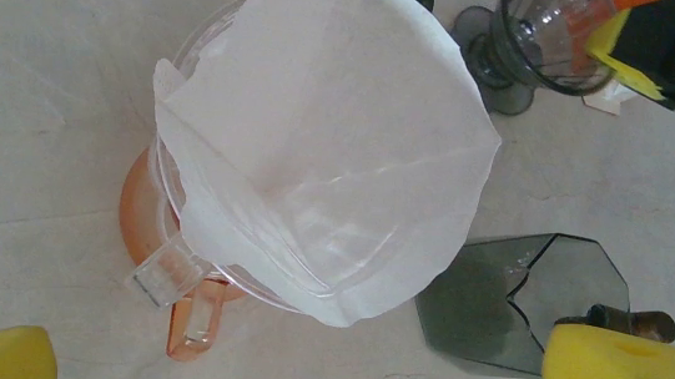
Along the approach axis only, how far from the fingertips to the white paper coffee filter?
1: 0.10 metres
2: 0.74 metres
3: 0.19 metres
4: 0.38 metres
1
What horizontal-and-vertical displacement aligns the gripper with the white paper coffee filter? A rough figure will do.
0.01 metres right, 0.00 metres up
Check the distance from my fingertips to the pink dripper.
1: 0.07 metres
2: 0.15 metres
2
